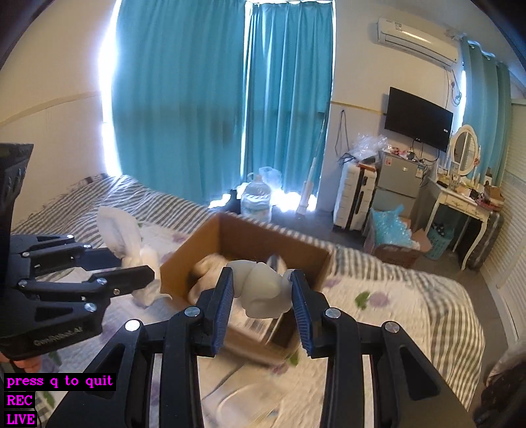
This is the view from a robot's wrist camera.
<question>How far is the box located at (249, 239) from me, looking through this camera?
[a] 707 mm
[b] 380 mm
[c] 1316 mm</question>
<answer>b</answer>
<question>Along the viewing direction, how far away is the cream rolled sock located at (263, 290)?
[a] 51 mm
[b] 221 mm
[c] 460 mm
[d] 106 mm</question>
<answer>d</answer>
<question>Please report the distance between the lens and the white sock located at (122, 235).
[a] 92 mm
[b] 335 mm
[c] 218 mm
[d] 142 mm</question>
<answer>d</answer>
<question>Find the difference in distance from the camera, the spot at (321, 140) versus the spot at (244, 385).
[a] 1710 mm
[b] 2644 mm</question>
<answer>a</answer>
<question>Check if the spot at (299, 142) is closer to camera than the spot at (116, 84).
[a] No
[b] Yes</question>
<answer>a</answer>
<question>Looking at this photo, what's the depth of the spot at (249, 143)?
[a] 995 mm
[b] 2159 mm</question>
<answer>b</answer>
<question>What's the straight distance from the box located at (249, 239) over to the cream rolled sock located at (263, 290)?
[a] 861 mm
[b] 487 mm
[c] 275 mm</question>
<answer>c</answer>
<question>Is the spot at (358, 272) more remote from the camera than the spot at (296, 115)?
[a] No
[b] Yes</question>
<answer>a</answer>
